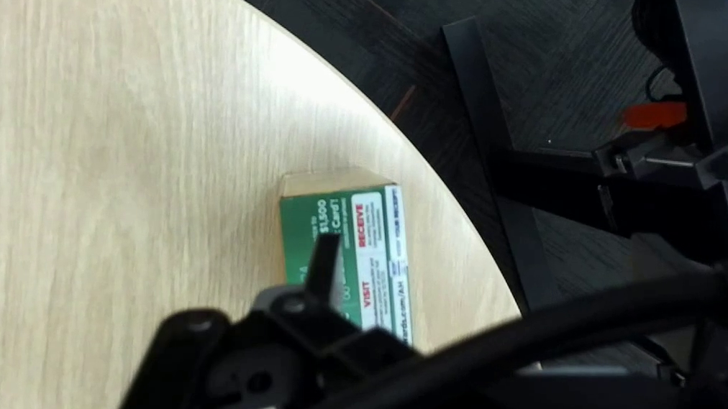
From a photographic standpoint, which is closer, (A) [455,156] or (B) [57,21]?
(B) [57,21]

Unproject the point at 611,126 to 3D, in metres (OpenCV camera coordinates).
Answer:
(0.552, -0.176, 1.157)

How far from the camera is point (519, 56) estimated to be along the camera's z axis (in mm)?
1089

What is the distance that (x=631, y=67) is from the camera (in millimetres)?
1143

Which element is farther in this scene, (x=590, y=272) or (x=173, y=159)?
(x=590, y=272)

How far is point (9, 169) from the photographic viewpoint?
0.306 meters

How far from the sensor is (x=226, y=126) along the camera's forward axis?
0.317 m

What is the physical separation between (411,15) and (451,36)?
3.82 inches

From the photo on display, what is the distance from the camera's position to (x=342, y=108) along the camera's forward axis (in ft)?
1.061

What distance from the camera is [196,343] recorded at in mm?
102

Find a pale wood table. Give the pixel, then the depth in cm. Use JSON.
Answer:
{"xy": [77, 149], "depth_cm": 30.9}

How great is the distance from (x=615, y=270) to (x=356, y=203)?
114.9cm

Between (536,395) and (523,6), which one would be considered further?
(523,6)

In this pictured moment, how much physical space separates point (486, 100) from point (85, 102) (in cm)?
83.1

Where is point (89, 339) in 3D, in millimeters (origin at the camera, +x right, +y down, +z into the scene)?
(-164, 81, 324)

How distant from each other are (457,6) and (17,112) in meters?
0.911

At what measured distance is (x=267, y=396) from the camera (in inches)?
4.60

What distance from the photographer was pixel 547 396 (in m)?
0.090
